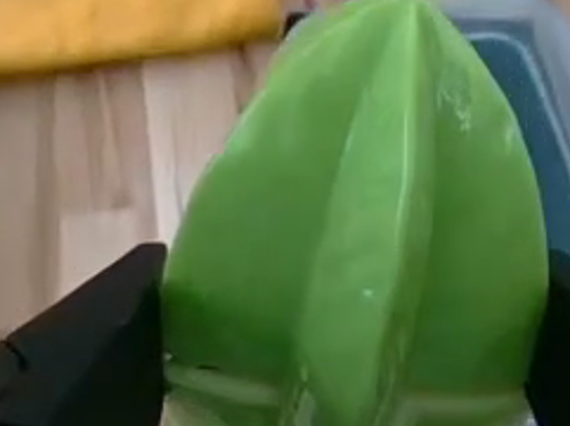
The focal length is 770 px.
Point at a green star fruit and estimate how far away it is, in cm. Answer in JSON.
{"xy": [358, 261], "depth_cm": 8.5}
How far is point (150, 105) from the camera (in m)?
0.387
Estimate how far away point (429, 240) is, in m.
0.085
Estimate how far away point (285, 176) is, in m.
0.088
